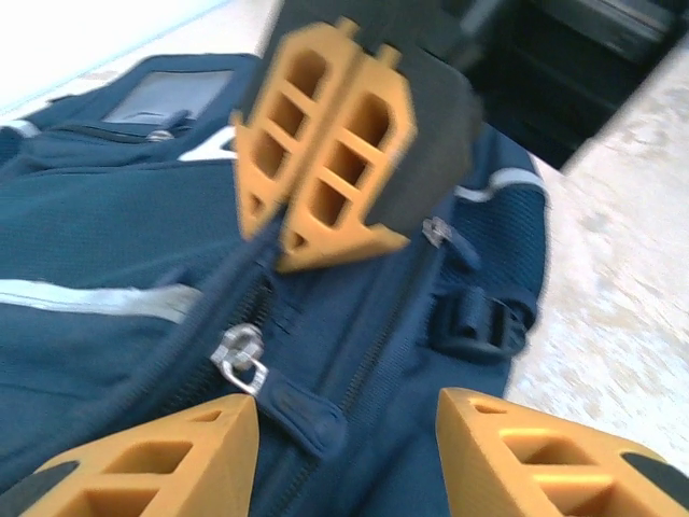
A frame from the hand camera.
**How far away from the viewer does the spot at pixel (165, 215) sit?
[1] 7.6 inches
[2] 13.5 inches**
1

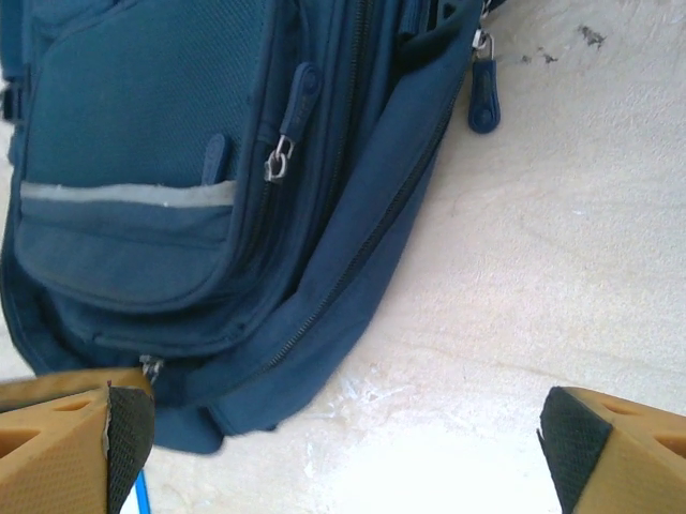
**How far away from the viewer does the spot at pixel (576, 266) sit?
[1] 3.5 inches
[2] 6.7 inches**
2

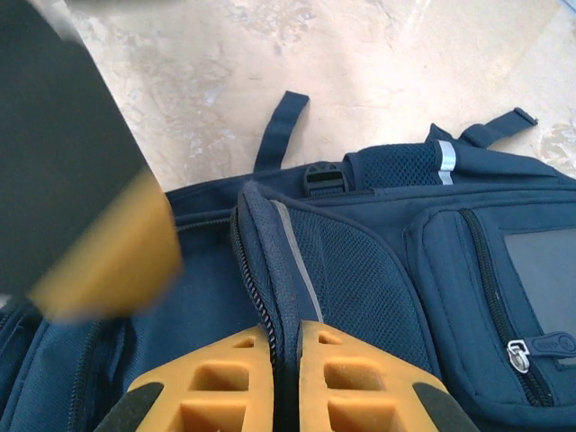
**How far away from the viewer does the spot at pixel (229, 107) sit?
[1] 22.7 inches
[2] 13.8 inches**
2

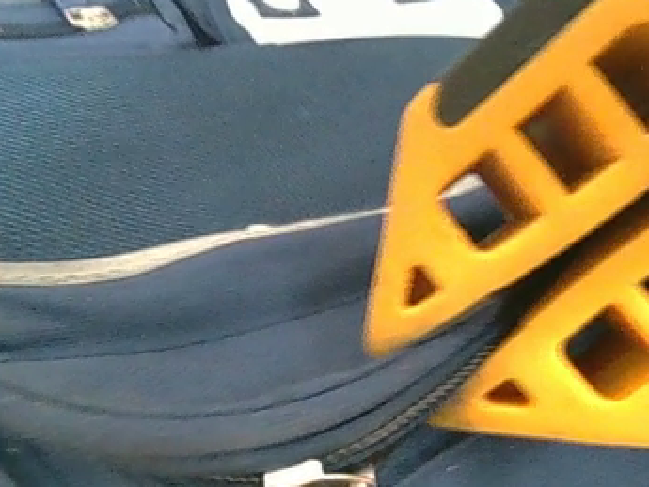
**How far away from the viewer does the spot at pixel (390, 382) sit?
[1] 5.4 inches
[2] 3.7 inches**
2

